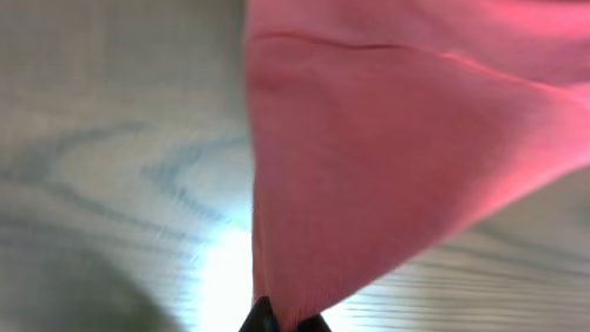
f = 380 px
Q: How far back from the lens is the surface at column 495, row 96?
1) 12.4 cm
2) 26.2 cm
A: 2
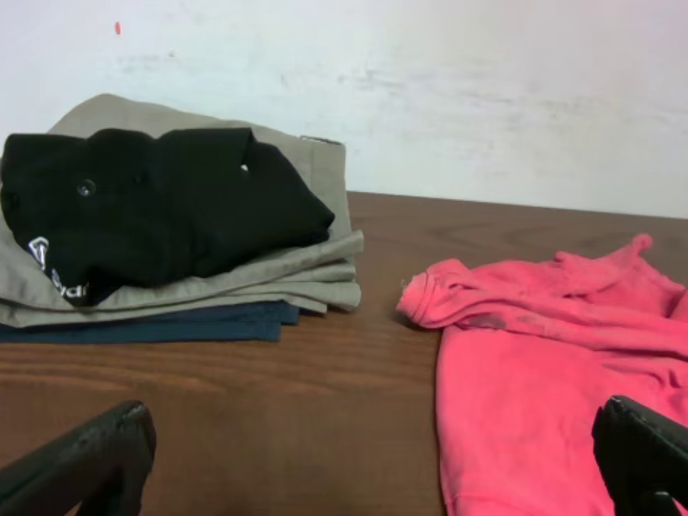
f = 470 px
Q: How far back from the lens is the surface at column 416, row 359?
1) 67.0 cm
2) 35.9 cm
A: 2
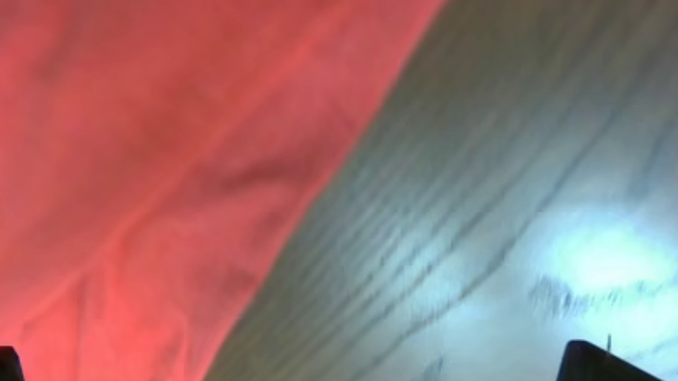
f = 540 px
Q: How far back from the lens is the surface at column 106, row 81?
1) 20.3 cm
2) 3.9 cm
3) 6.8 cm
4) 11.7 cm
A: 1
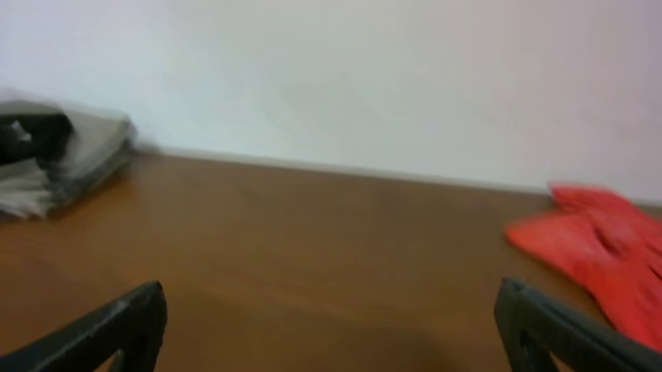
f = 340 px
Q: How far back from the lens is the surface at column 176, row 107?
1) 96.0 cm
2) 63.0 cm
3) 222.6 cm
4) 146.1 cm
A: 2
